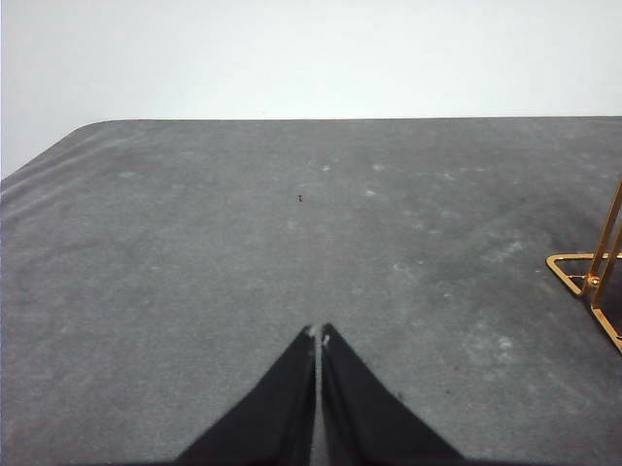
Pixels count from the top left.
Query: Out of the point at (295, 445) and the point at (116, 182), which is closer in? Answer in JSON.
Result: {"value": "point at (295, 445)"}
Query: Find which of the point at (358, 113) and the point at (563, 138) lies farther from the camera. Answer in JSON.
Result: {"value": "point at (358, 113)"}
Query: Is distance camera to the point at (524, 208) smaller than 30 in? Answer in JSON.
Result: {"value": true}
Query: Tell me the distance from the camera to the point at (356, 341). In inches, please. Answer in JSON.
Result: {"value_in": 11.5}
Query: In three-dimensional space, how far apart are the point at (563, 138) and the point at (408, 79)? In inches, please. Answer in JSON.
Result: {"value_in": 9.4}
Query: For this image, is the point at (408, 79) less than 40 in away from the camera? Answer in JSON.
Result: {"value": true}
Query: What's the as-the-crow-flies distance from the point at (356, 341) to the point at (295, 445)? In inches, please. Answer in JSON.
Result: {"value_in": 8.1}
